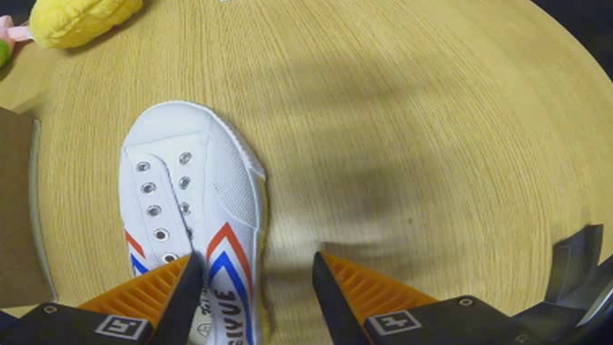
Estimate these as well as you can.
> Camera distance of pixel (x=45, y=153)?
22.1 cm
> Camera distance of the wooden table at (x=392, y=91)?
21.4 cm
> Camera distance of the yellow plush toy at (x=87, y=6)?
19.4 cm
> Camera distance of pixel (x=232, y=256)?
14.4 cm
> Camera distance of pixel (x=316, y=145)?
20.4 cm
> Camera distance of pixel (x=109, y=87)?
23.5 cm
